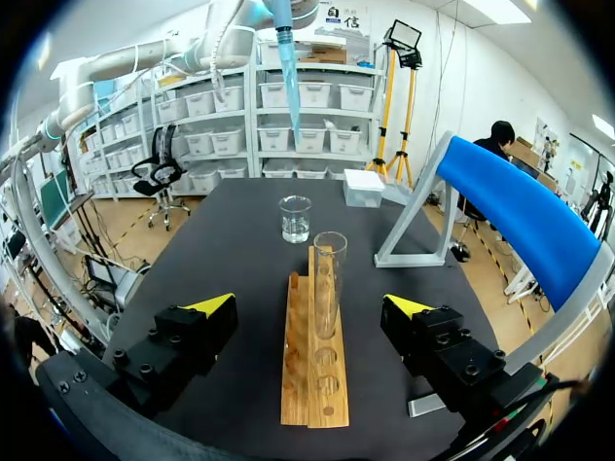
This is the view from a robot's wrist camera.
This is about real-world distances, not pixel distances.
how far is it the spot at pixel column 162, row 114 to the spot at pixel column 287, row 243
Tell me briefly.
About 85.5 inches, straight-line.
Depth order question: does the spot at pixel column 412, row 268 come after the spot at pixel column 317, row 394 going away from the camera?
yes
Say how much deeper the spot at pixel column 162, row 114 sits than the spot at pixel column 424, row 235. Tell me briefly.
I'd say 39.8 inches.
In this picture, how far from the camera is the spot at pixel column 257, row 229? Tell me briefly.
Roughly 18.8 inches from the viewpoint.
